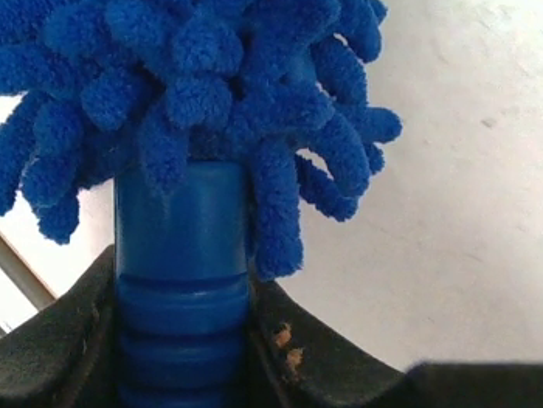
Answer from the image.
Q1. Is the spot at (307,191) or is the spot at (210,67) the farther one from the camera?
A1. The spot at (307,191).

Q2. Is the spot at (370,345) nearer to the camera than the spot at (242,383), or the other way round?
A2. The spot at (242,383).

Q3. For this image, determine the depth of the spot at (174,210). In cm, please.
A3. 9.6 centimetres.

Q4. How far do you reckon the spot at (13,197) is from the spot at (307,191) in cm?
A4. 5.2 centimetres.

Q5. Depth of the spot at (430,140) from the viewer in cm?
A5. 17.5 centimetres.

